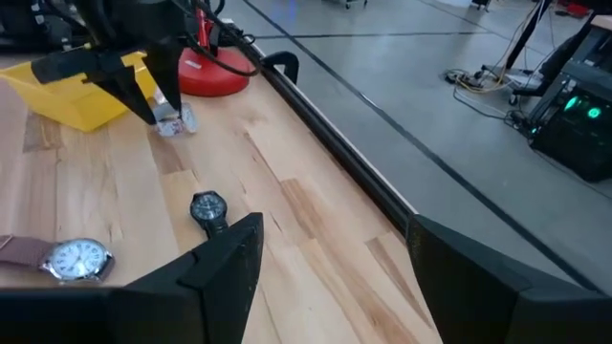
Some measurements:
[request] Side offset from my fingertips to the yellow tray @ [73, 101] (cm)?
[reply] left by 28.7 cm
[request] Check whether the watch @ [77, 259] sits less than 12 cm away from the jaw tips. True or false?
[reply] false
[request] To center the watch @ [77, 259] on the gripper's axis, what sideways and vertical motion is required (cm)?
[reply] left by 20.2 cm; down by 10.3 cm
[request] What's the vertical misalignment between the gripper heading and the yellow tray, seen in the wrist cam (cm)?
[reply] up by 0.7 cm
